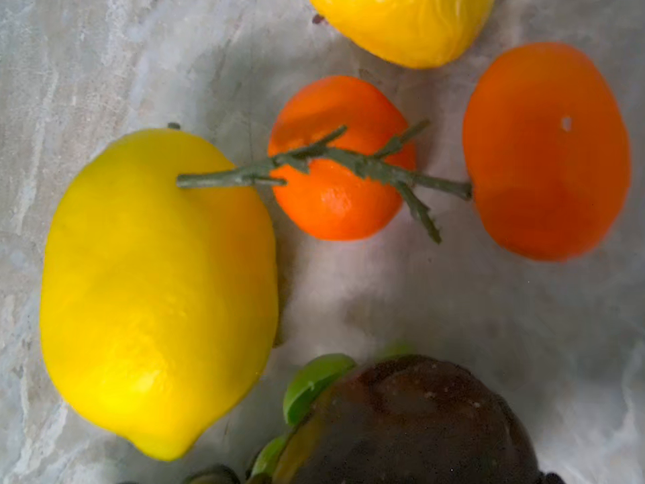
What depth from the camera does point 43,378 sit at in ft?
0.806

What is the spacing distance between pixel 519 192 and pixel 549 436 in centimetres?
6.9

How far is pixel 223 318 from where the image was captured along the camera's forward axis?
0.428 ft

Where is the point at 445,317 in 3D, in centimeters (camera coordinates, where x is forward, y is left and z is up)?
(13.1, -3.8, -2.1)

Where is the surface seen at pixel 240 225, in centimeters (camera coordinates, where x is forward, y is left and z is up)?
(13.7, 2.2, 0.4)

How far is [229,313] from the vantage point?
132 millimetres

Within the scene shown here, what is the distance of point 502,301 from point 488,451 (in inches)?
2.09

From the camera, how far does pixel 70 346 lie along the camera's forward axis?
13.2 centimetres

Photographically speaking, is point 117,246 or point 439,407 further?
point 117,246

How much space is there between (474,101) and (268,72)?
0.094 meters

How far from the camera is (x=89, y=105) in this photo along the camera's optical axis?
229 millimetres

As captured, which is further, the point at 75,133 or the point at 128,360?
the point at 75,133

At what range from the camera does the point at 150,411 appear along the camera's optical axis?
131mm

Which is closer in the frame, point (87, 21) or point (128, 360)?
point (128, 360)

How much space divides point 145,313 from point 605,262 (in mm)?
120

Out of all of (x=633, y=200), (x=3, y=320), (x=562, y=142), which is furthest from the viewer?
(x=3, y=320)

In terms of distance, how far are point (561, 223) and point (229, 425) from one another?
0.455ft

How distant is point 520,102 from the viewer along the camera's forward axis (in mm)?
85

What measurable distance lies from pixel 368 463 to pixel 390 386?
0.014 meters

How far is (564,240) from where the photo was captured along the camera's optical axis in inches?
3.40

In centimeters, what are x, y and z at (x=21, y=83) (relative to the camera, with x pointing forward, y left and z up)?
(26.1, 15.0, 7.6)

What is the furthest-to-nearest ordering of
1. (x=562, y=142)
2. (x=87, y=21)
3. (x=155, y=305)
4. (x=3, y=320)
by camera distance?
(x=3, y=320) > (x=87, y=21) > (x=155, y=305) > (x=562, y=142)

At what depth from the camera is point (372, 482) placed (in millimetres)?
75
